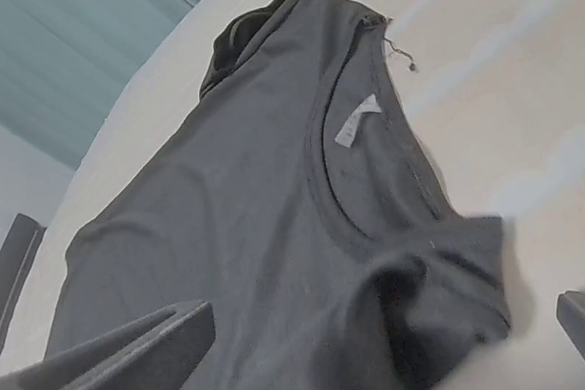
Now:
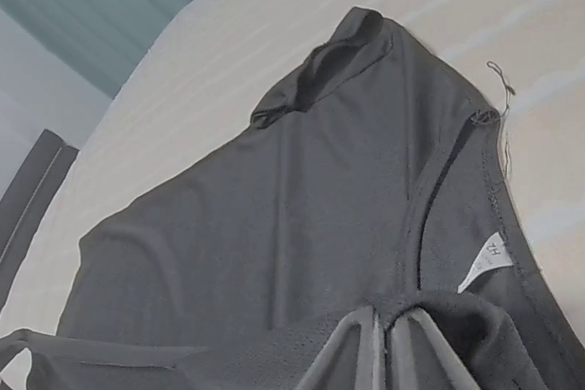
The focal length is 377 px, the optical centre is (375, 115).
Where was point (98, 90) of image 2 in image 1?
[64, 165]
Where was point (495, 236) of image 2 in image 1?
moved
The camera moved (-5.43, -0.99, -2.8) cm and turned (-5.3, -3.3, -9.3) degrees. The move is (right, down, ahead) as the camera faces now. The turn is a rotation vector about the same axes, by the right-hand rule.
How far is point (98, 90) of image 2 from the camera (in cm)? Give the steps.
Match in image 1: (64, 165)
Lens distortion: too large to triangulate
Depth by eye ≈ 228.4 cm
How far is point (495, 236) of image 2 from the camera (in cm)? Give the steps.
Match in image 1: it moved, so can't triangulate
Depth by eye ≈ 16.9 cm
